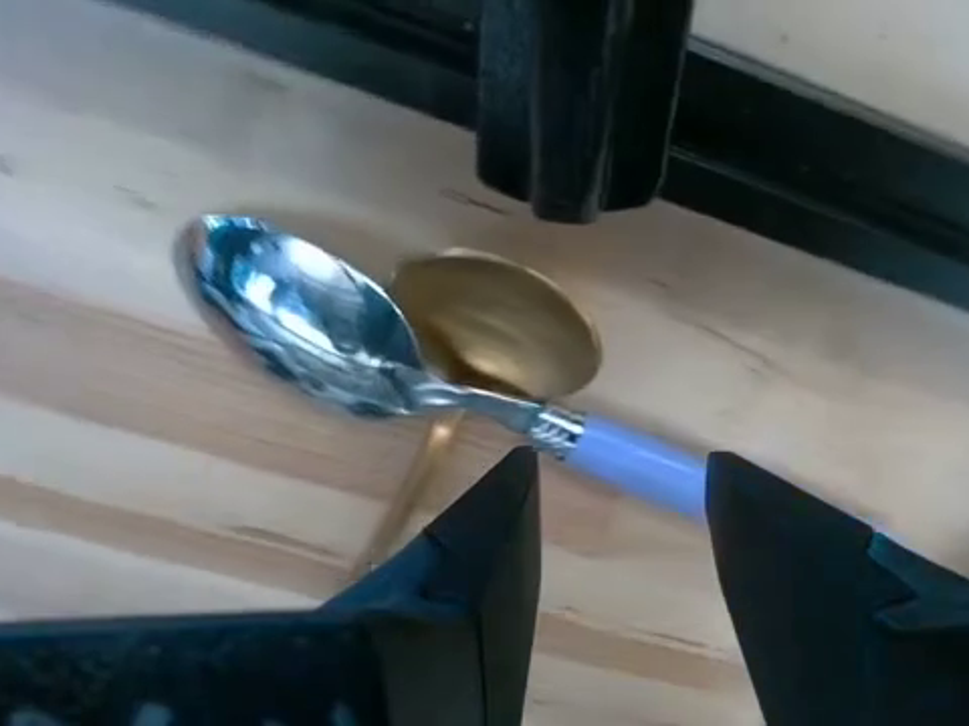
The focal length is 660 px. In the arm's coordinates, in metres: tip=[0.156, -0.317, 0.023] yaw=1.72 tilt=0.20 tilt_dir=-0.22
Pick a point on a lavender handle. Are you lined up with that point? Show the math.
Lavender handle: at (620, 454)
Spot straight below the gripper: (640, 374)
Gap right in the picture ≈ -0.004 m
Gap up in the picture ≈ -0.018 m
Picture right, in the arm's axes = (cos(yaw), sin(yaw)) = (cos(1.72), sin(1.72)) = (-0.149, 0.989)
Picture up, in the arm's axes = (-sin(yaw), cos(yaw)) = (-0.989, -0.149)
Move = gap right * picture right + gap up * picture up = -0.004 * (-0.149, 0.989) + (-0.018) * (-0.989, -0.149) = (0.018, -0.001) m
New position = tip + move = (0.156, -0.317) + (0.018, -0.001) = (0.174, -0.318) m
Length of the move = sqrt(0.018^2 + (-0.001)^2) = 0.018 m
Lined up (within 0.02 m)? 0.018 < 0.02, so yes
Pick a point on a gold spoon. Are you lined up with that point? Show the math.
Gold spoon: at (509, 341)
Spot straight below the gripper: (640, 374)
Gap right in the picture ≈ -0.026 m
Gap up in the picture ≈ 0.011 m
Picture right, in the arm's axes = (cos(yaw), sin(yaw)) = (cos(1.72), sin(1.72)) = (-0.149, 0.989)
Picture up, in the arm's axes = (-sin(yaw), cos(yaw)) = (-0.989, -0.149)
Move = gap right * picture right + gap up * picture up = -0.026 * (-0.149, 0.989) + 0.011 * (-0.989, -0.149) = (-0.007, -0.027) m
New position = tip + move = (0.156, -0.317) + (-0.007, -0.027) = (0.149, -0.344) m
Length of the move = sqrt((-0.007)^2 + (-0.027)^2) = 0.028 m
Lined up (within 0.02 m)? 0.028 >= 0.02, so no
